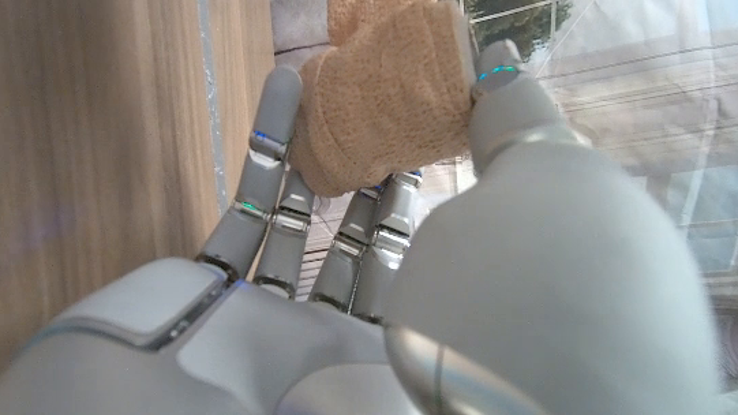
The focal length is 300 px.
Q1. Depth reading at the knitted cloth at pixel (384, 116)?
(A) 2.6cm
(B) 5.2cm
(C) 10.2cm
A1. C

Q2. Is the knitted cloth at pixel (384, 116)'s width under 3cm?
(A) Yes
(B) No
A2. B

